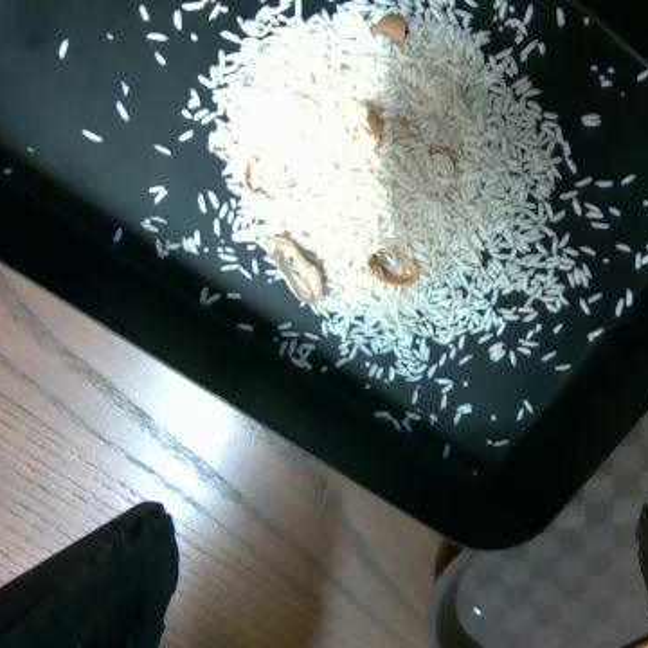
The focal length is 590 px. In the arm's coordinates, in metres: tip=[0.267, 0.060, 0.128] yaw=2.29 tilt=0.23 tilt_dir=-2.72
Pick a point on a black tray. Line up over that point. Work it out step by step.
Black tray: pixel (42, 213)
Where the gripper would land: (379, 329)
Error right in the picture ≈ -0.121 m
Error up in the picture ≈ 0.044 m
Picture right, in the arm's axes = (cos(yaw), sin(yaw)) = (cos(2.29), sin(2.29)) = (-0.659, 0.752)
Picture up, in the arm's axes = (-sin(yaw), cos(yaw)) = (-0.752, -0.659)
Move = error right × picture right + error up × picture up = -0.121 × (-0.659, 0.752) + 0.044 × (-0.752, -0.659) = (0.047, -0.120) m
Goal = tip + move = (0.267, 0.060) + (0.047, -0.120) = (0.314, -0.060) m
Length of the move = √(0.047² + (-0.120)²) = 0.129 m
Lined up already (within 0.02 m)? 0.129 ≥ 0.02, so no
